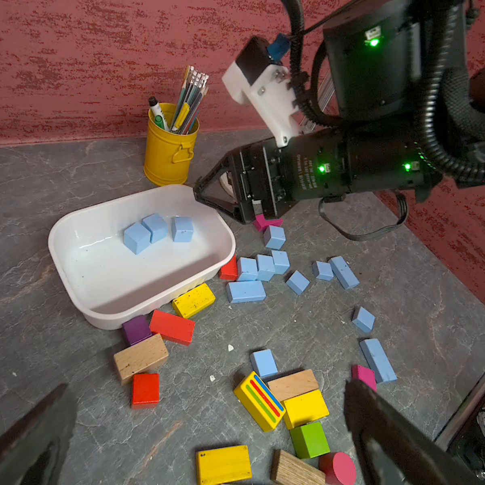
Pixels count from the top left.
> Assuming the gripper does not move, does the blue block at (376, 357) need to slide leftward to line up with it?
Yes.
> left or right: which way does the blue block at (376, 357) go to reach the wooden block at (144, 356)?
Left.
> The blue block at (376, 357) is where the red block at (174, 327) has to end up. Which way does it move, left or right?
Right.
